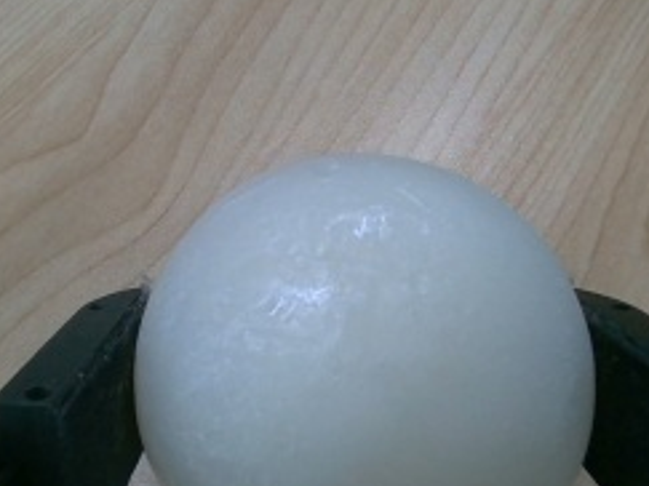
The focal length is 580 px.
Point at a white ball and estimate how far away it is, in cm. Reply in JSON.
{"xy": [364, 377], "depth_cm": 6.6}
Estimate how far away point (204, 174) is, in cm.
12.8
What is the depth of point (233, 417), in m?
0.068
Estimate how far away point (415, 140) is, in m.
0.127
